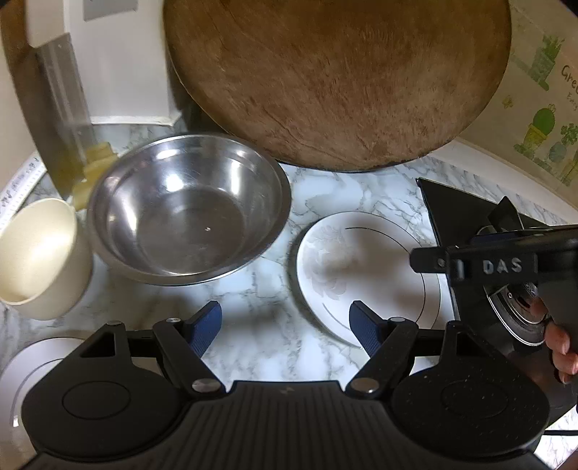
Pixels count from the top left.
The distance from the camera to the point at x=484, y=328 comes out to 23.6 cm.
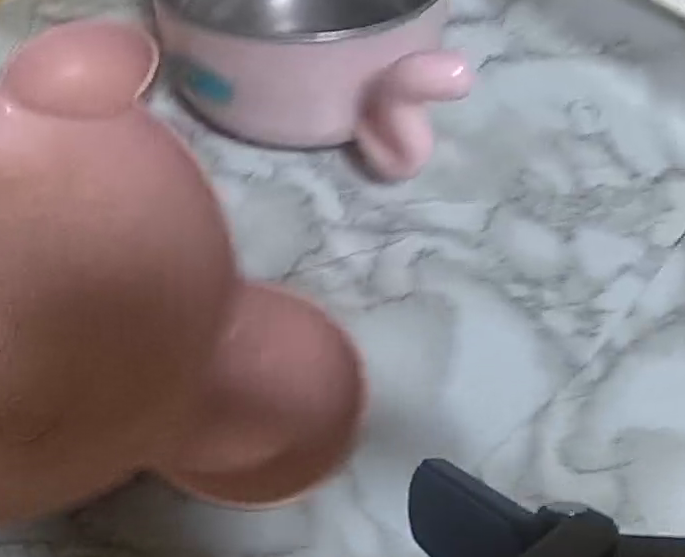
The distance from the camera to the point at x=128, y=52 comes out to 30.0 cm.
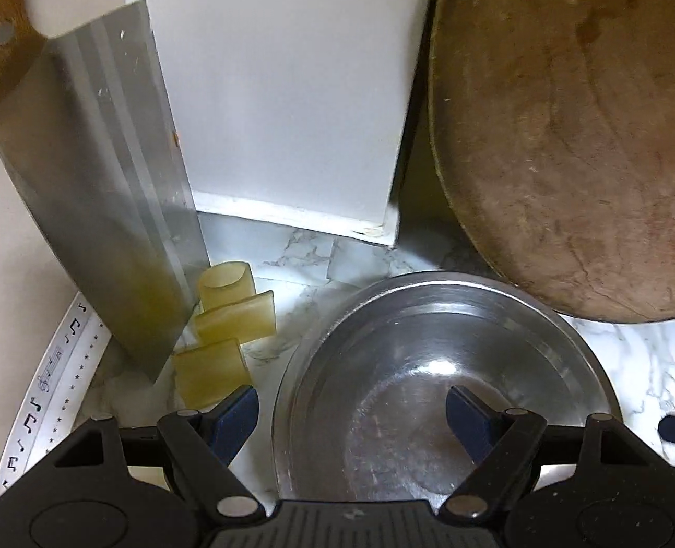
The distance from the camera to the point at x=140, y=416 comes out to 20.0 cm.
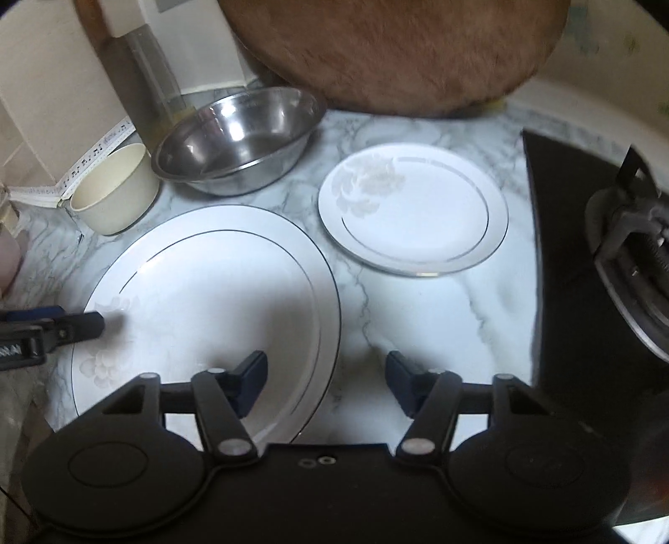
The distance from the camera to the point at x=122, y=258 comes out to 21.4 cm.
